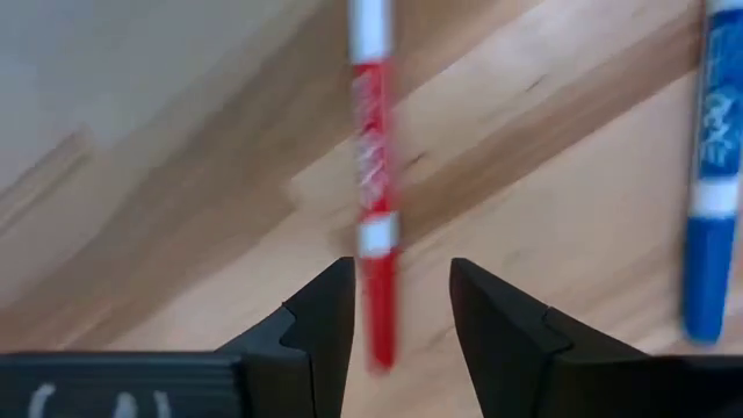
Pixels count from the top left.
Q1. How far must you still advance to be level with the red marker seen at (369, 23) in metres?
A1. 0.031 metres or so.

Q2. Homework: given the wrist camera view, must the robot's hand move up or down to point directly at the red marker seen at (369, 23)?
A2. Nudge it up.

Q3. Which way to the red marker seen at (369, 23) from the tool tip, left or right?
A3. The red marker seen at (369, 23)? left.

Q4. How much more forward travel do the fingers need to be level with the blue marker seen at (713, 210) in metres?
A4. 0.018 metres or so.

